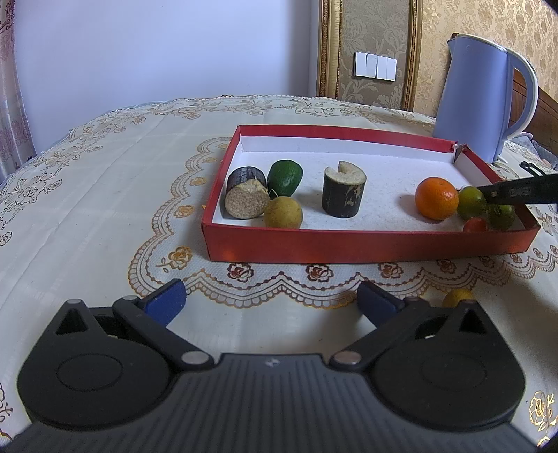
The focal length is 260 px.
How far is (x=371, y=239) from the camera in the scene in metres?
0.152

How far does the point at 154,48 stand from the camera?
26.47 inches

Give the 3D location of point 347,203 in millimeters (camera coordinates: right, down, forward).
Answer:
(57, -14, 197)

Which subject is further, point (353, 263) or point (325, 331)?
point (353, 263)

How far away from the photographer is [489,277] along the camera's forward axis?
154mm

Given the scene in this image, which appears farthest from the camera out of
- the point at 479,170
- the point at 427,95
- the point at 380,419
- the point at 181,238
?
the point at 427,95

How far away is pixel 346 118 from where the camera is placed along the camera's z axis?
0.444m

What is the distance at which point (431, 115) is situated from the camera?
907 millimetres

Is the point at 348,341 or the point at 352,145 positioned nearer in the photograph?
the point at 348,341

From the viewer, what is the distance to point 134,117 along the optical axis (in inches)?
18.63

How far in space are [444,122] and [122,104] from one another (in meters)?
0.975

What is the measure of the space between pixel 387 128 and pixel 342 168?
0.948 ft

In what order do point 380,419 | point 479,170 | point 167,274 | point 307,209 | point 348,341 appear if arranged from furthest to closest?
point 479,170 > point 307,209 > point 167,274 > point 348,341 > point 380,419

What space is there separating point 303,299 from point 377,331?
8.0 centimetres

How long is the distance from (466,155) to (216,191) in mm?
332

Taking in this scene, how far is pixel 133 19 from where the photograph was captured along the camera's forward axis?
0.588m

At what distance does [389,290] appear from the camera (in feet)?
0.505

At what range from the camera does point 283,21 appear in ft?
2.263

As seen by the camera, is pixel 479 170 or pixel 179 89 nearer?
pixel 479 170

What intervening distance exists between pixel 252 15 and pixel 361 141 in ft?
2.354

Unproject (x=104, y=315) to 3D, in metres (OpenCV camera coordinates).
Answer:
(-0.066, 0.036, 0.080)

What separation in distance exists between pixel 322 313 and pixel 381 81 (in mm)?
917

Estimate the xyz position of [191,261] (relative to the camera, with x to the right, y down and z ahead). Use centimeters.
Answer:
(-5.6, 2.7, 17.0)
